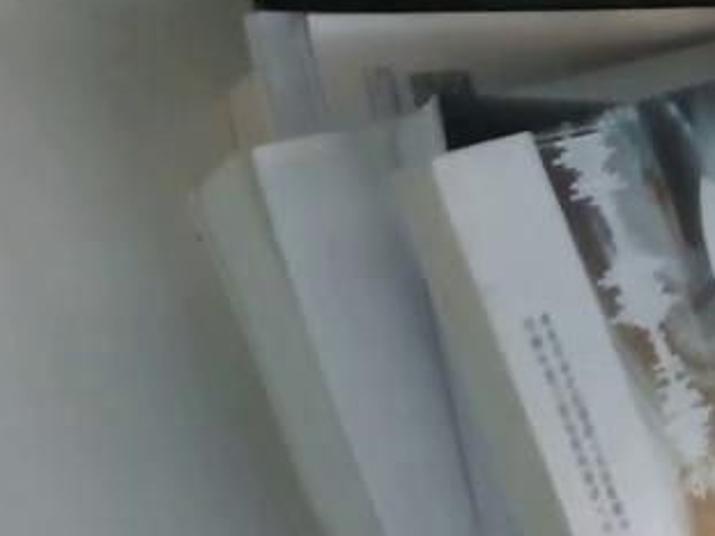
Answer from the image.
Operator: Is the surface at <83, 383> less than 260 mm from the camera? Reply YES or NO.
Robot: NO.
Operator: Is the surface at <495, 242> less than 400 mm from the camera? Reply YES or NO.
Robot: YES.
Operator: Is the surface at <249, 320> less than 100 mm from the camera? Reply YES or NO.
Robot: NO.
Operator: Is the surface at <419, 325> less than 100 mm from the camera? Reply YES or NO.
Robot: NO.
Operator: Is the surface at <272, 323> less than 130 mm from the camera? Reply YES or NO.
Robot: NO.
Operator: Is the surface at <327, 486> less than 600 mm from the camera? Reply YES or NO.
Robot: YES.
